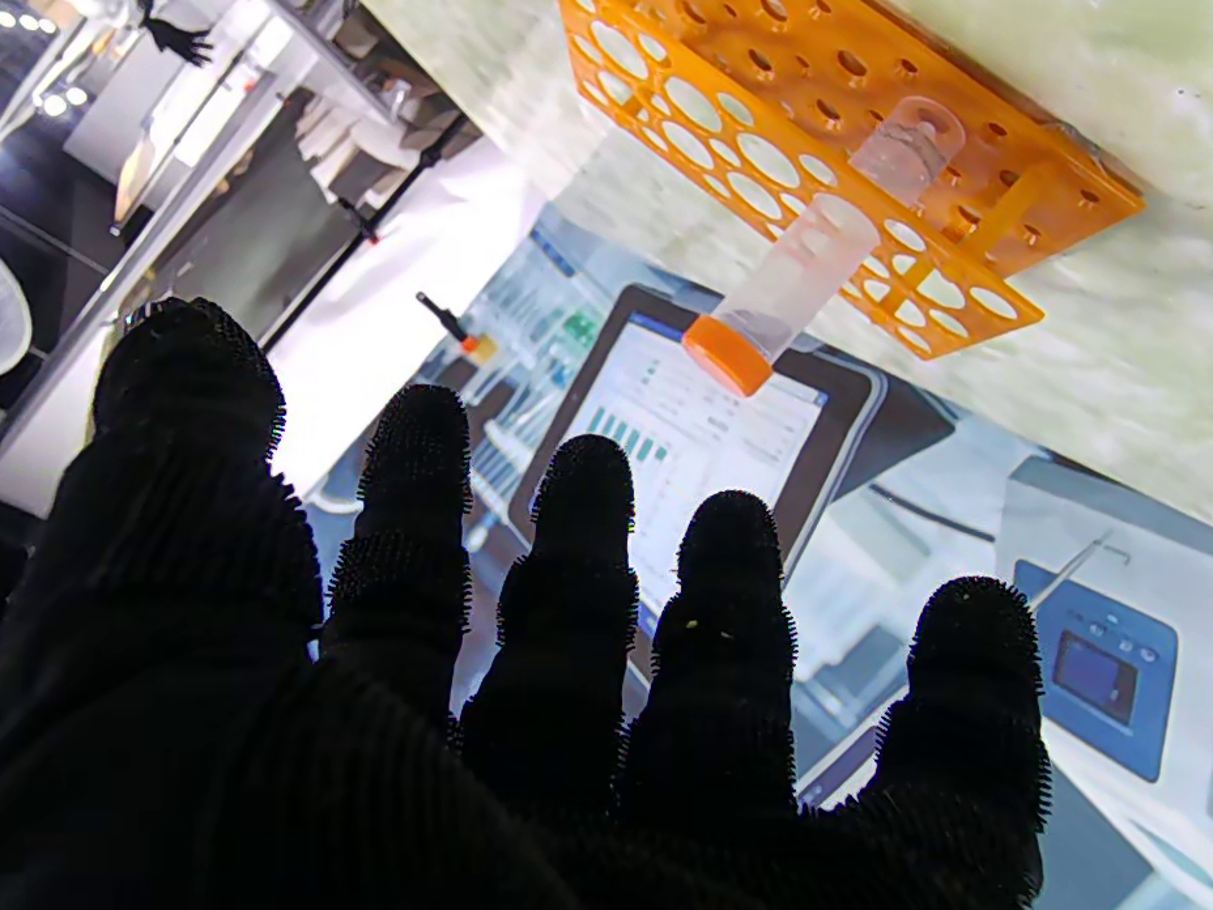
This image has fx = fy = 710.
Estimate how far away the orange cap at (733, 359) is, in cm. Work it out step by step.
True span ≈ 3.3 cm
Endpoints: (690, 326), (763, 383)
Apparent span = √((763 − 690)² + (383 − 326)²) = 93 px
Distance = focal length × true span / apparent span = 710 × 3.3 / 93 = 25.2 cm
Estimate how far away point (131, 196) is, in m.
3.642
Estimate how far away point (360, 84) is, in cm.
166.0
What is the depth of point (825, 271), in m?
0.259
